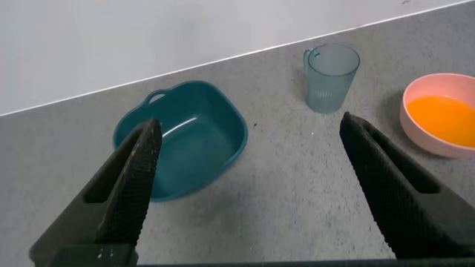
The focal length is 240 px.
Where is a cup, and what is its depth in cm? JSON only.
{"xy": [332, 78], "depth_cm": 38.7}
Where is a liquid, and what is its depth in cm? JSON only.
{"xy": [445, 111], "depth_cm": 40.0}
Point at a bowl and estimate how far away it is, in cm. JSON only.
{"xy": [415, 130], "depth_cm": 35.7}
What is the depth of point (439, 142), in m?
0.33
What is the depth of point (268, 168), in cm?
43.0
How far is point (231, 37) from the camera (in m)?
0.57
